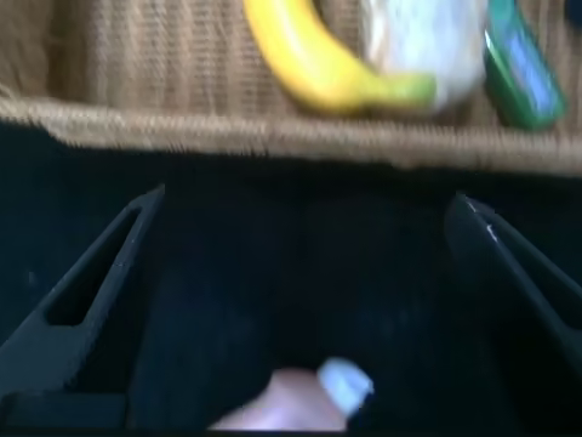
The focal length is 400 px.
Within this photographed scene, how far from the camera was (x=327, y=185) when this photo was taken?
233mm

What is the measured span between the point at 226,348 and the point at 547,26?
26.9 cm

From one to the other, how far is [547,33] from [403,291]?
176 millimetres

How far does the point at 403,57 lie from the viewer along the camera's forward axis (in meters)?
0.181

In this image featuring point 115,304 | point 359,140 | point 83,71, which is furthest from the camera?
point 83,71

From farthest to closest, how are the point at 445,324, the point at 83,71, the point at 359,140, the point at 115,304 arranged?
the point at 445,324 > the point at 83,71 > the point at 359,140 > the point at 115,304

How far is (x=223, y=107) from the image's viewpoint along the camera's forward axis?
22.2cm

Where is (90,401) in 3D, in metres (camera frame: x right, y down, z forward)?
(-0.033, 0.030, 0.063)

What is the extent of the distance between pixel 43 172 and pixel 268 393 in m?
0.178

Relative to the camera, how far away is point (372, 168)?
235 millimetres

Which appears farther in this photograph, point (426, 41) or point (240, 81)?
point (240, 81)

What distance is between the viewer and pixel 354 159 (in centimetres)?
23.3

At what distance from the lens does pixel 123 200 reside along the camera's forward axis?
0.222 meters

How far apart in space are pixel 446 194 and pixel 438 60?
0.087 m

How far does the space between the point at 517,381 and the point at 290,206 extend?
0.157 m

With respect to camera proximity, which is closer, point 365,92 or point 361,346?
point 365,92

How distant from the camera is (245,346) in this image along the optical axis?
22.7cm

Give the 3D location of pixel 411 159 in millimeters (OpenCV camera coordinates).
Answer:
(65, -32, 214)

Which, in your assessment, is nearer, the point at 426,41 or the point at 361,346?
the point at 426,41

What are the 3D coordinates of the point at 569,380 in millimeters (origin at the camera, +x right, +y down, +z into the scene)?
(50, 29, 72)

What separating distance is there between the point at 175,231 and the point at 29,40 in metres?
0.120

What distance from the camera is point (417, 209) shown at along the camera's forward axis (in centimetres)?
23.8

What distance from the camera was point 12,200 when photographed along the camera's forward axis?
21.5 centimetres
